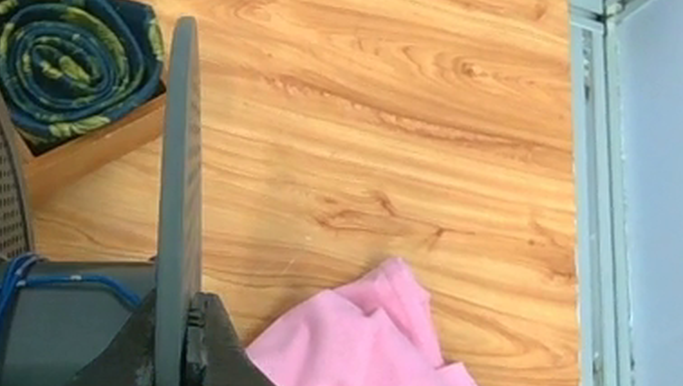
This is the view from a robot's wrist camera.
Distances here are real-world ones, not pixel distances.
If I drew a straight line from pixel (380, 376) to pixel (273, 11), how long would it be? Tell me briefly. -> ~9.4 inches
I'm trying to figure out if pixel (273, 11) or pixel (15, 220) is closer to the camera. Which? Answer in a sentence. -> The closer one is pixel (15, 220).
which one closer to camera, pixel (505, 35) or pixel (380, 376)? Answer in a sentence. -> Pixel (380, 376) is nearer the lens.
Tell me the distance between pixel (501, 294) and pixel (15, 220). Tell me briefly. -> Straight line: 13.6 inches.
What's the z-distance of pixel (597, 370) from the camera? Tell me briefly. -> Depth: 21.3 inches.
How far does the camera sit from pixel (501, 294)? Tell me briefly. -> 19.8 inches.
From this vantage point, how far off is pixel (600, 383)? Answer in a sentence. -> I'd estimate 21.2 inches.
